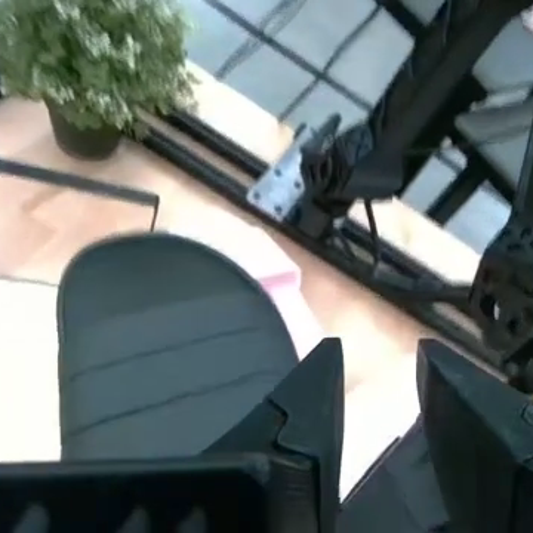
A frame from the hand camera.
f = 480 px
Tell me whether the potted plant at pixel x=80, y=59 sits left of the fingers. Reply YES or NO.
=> YES.
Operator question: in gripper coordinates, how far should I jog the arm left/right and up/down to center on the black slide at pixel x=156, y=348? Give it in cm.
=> 8.3 to the left and 3.9 down
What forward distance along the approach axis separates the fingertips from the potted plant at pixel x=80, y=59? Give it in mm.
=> 326
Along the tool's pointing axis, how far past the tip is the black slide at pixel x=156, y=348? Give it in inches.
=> 2.9
